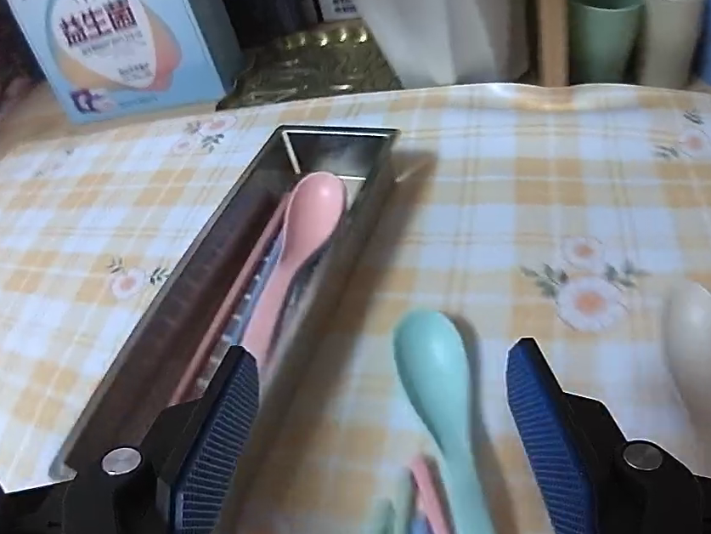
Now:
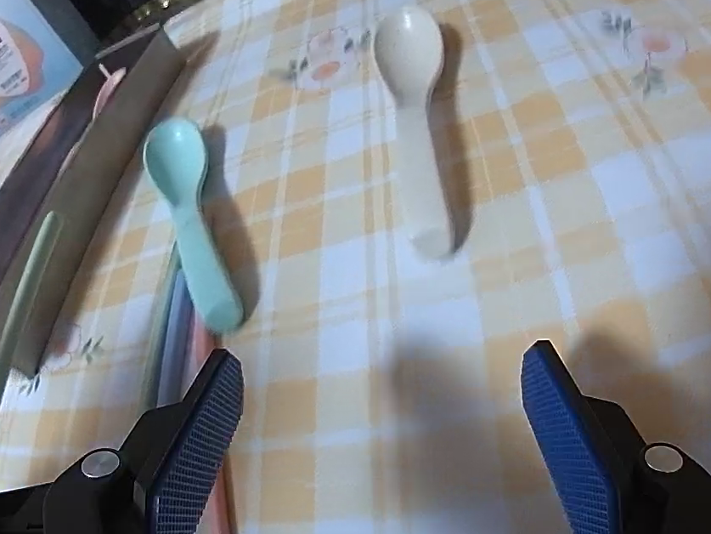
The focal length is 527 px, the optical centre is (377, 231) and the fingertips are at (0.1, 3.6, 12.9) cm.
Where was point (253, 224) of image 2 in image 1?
[519, 484]
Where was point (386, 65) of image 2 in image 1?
[674, 356]
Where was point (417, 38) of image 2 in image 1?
[704, 340]
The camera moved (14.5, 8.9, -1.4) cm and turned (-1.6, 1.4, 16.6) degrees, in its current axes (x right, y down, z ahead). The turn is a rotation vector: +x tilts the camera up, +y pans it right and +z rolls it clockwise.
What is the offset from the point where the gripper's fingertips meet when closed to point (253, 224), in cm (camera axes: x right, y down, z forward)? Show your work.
Match in image 1: (519, 484)
Lens distortion: too large to triangulate
Estimated depth ≈ 22.8 cm
Right of the camera = (x − centre x) × depth / focal length = (253 − 377) × 22.8 / 527 = -5.4 cm
Down from the camera = (y − centre y) × depth / focal length = (224 − 231) × 22.8 / 527 = -0.3 cm
From the fingertips = (right, down, depth) − fingertips = (-5.4, -0.3, 22.8) − (0.1, 3.6, 12.9) = (-5.5, -3.9, 9.9) cm
Would the fingertips close on that exact spot? no
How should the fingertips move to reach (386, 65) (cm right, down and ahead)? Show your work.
Match in image 1: (674, 356)
Lens distortion: too large to triangulate
Estimated depth ≈ 24.7 cm
Right of the camera ≈ 0.4 cm
Down from the camera ≈ -8.1 cm
From the fingertips = (right, down, depth) − fingertips = (0.4, -8.1, 24.7) − (0.1, 3.6, 12.9) = (0.3, -11.7, 11.8) cm
Would the fingertips close on that exact spot? no
